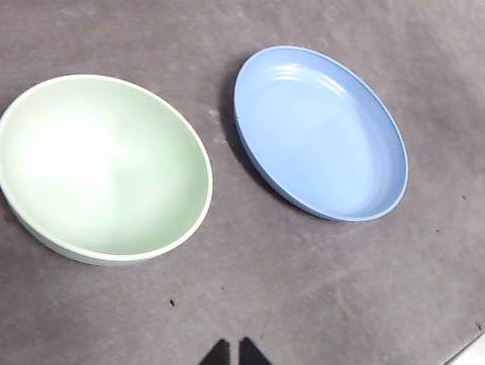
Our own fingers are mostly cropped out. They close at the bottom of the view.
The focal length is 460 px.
My fingers vs the blue plate @ 320,136: how far apart, left to right? [centimetres]
Answer: right by 8.7 cm
Determine the lateral and vertical displacement of the end effector required to align it with the green bowl @ 103,170 in the gripper's frame. [centimetres]
Answer: left by 10.0 cm, up by 0.1 cm
If we only count the gripper's forward direction, how far is the green bowl @ 103,170 from the fingertips? [centimetres]
Answer: 23.6 cm
